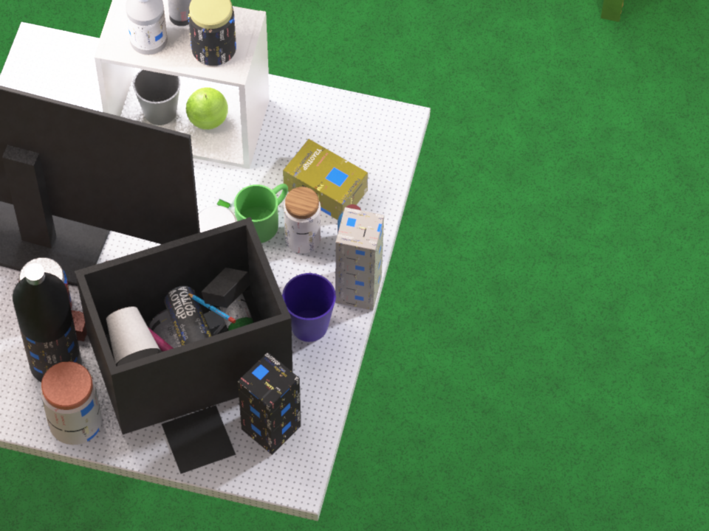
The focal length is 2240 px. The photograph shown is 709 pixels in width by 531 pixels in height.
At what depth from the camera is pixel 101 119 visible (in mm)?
3510

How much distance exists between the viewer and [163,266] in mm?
3683

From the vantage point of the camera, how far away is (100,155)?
3.606 metres

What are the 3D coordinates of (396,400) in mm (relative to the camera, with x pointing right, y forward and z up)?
(88, 4719, -285)

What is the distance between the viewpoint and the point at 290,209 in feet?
12.413

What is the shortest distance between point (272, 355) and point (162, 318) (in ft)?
0.683

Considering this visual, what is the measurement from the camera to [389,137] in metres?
4.012

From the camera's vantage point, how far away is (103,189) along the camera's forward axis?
370.2 cm

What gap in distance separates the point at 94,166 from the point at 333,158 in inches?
18.58

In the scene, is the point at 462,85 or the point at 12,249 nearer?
the point at 12,249

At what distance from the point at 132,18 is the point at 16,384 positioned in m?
0.643

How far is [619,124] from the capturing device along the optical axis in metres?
5.068

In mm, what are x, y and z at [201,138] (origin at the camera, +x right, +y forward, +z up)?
(-273, 3994, 227)

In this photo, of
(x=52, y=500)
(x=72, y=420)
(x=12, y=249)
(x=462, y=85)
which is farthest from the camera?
(x=462, y=85)

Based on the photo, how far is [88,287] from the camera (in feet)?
11.821

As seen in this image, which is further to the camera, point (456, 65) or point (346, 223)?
point (456, 65)

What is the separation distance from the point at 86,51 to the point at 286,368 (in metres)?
0.850

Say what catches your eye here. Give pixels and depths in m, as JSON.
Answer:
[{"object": "plug", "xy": [228, 195], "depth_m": 3.937}, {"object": "box", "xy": [326, 178], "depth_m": 3.894}]
